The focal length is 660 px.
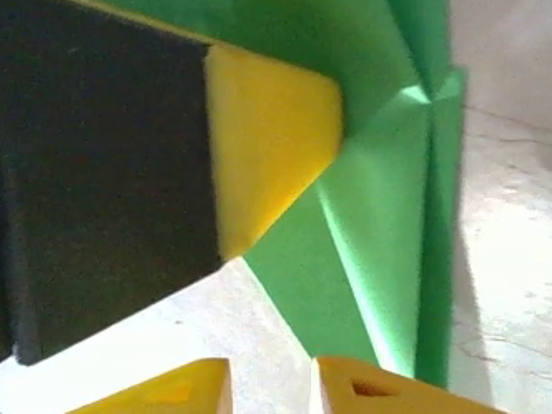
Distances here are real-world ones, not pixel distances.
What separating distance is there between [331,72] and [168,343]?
11.1 centimetres

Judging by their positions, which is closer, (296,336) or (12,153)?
(12,153)

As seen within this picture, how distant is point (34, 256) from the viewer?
0.096 m

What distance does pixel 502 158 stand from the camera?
0.374 feet

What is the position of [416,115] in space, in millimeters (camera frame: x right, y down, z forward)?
(26, -17, 119)

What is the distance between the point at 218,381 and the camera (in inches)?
3.30

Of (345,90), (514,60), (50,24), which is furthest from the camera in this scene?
(345,90)

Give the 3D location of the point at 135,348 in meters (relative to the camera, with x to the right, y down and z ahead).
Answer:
(-0.046, 0.046, 0.217)

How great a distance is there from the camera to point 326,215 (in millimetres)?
144

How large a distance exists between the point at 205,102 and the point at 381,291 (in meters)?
0.065

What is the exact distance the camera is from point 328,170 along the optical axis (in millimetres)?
137

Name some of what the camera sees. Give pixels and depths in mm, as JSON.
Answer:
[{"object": "folded paper", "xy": [376, 78], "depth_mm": 122}]

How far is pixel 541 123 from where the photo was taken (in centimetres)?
10.8

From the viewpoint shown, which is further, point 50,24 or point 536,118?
point 536,118

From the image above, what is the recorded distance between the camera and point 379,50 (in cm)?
11.9

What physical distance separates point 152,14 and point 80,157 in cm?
7.2

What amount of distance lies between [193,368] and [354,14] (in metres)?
0.070

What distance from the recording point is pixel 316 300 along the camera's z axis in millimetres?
156
